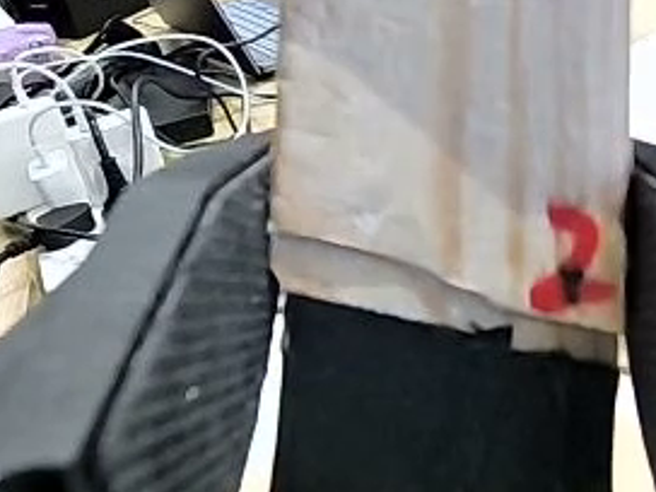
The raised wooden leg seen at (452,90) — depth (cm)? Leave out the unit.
7.9

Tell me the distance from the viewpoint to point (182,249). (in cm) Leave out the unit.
7.2

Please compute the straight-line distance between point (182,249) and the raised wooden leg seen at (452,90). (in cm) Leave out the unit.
3.3

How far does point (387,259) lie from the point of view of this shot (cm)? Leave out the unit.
8.5

